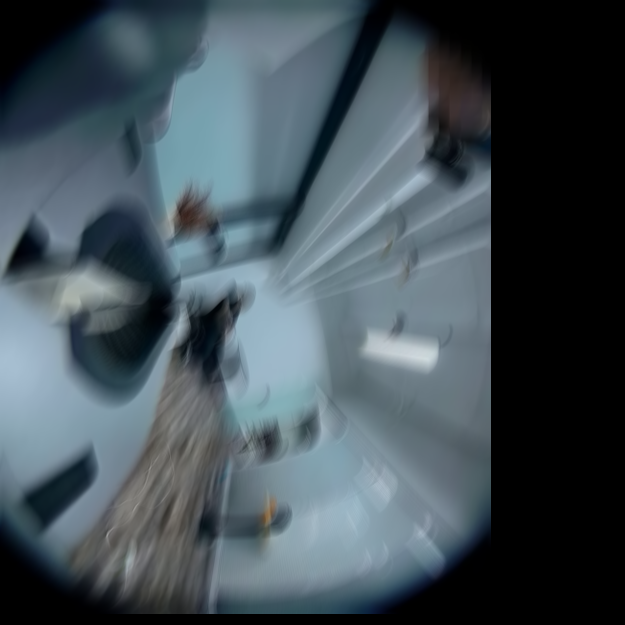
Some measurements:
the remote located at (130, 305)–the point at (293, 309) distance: 10.5 ft
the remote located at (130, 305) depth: 0.3 ft
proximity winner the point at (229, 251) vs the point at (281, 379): the point at (229, 251)
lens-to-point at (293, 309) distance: 10.2 ft
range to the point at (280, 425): 9.2 ft
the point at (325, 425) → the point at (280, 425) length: 3.4 ft
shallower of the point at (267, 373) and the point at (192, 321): the point at (192, 321)
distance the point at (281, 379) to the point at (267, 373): 1.2 ft
